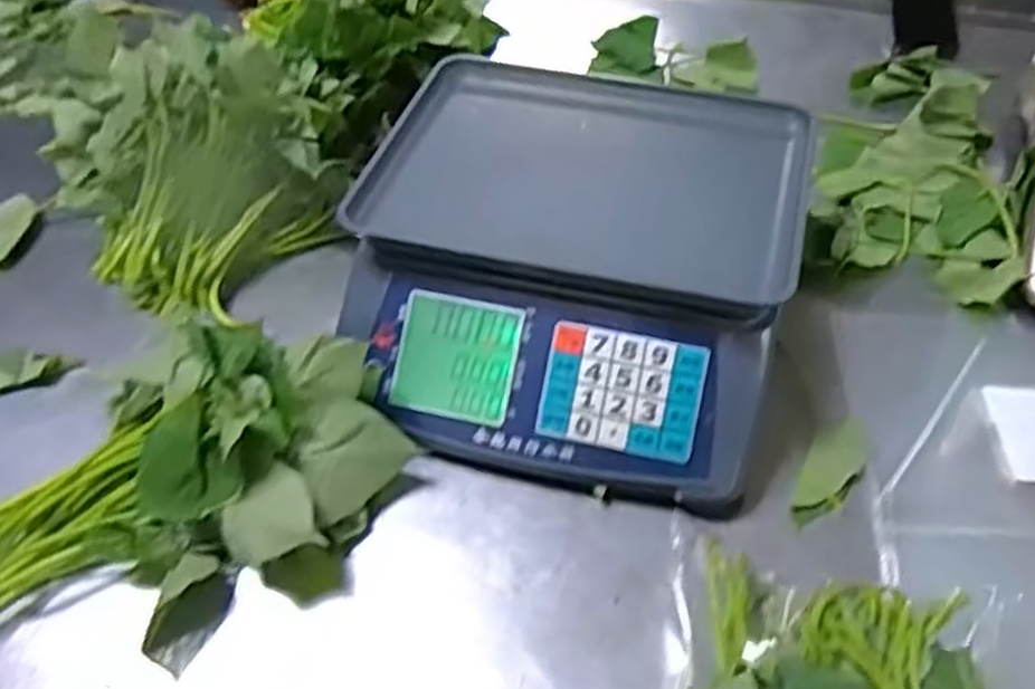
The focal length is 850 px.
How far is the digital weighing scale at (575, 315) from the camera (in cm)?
68.0
